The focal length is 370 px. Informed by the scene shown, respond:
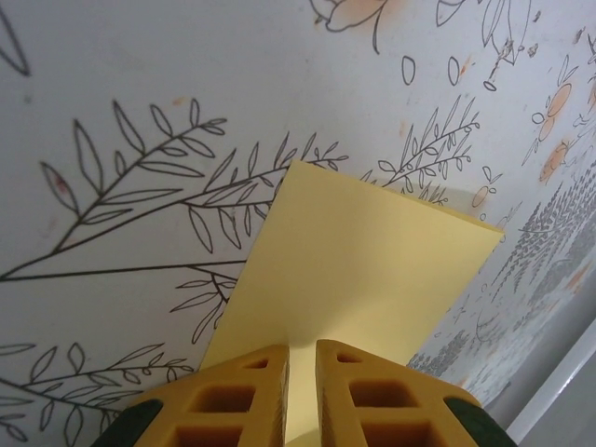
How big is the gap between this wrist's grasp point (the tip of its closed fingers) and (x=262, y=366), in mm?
17

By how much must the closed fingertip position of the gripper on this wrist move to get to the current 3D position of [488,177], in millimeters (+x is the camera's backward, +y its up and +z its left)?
(-24, 50, -61)

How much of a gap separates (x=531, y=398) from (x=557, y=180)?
0.686m

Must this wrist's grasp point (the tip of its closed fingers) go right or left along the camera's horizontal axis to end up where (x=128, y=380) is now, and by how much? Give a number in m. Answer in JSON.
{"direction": "left", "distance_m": 0.032}

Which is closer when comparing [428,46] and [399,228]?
[428,46]

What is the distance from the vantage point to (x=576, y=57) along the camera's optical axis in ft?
0.368

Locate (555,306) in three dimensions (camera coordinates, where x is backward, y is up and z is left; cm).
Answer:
(-45.6, -10.5, -32.9)

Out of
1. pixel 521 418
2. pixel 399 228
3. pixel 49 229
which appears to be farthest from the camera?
pixel 521 418

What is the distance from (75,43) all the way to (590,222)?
1.195 feet

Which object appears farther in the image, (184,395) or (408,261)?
(408,261)

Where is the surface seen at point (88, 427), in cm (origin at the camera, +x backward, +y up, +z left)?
(-6.5, -3.6, 3.7)

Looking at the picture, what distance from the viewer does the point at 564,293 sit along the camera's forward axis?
1.473 ft

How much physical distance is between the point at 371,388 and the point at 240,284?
0.033 metres

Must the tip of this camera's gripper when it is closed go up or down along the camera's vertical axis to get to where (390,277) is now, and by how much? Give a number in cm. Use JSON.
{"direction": "up", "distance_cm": 1.9}

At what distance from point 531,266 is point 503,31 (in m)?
0.197

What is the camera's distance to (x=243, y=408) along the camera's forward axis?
71 mm

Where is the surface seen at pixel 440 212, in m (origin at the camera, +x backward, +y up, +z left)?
(-0.105, 0.003, -0.042)

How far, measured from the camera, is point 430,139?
8.5cm

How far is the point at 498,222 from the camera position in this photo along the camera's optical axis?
147 mm

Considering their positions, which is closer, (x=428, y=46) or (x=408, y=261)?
(x=428, y=46)

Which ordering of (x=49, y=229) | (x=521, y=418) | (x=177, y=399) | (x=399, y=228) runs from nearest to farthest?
(x=49, y=229) < (x=177, y=399) < (x=399, y=228) < (x=521, y=418)

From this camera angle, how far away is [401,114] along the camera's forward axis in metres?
0.074

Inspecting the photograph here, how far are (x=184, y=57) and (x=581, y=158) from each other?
7.96 inches

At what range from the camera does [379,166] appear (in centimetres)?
7.8

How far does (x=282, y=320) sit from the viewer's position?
8.5cm

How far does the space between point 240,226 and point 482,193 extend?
0.306ft

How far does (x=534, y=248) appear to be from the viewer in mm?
211
